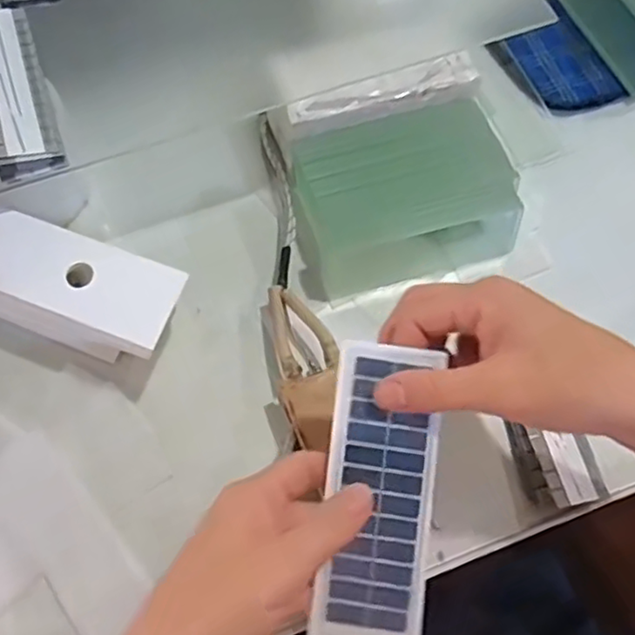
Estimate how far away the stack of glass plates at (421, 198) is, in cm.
45.1
